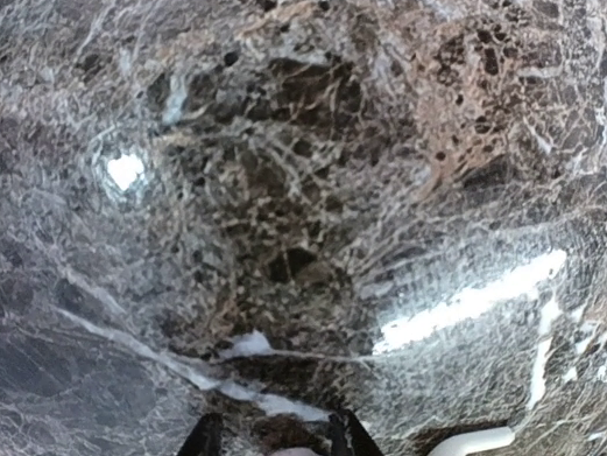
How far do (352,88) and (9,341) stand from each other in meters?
0.105

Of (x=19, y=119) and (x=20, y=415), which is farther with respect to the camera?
(x=20, y=415)

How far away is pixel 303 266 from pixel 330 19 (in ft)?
0.165

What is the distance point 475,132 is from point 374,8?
1.30 inches

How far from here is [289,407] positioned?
0.307ft

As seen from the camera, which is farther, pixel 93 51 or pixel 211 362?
pixel 211 362

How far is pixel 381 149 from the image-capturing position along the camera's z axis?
0.078m

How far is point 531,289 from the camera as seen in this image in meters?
0.091

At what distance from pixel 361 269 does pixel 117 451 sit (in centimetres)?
8.8

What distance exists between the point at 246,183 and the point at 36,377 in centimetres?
7.9

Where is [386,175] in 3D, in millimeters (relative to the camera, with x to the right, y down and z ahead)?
(17, -10, 79)

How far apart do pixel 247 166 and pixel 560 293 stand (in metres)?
0.087

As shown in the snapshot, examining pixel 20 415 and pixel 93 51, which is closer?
pixel 93 51

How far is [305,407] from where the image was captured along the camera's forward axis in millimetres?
94

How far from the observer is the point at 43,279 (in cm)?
7.9

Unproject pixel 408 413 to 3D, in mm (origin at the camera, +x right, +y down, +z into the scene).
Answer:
(29, 50, 98)

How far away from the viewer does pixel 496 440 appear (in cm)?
10.0

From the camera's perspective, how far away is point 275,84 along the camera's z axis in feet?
0.239

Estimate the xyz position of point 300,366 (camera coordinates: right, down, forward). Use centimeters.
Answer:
(0.0, 3.3, 9.0)

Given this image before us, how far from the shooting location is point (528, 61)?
7.5 centimetres

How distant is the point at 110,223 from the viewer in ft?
0.254
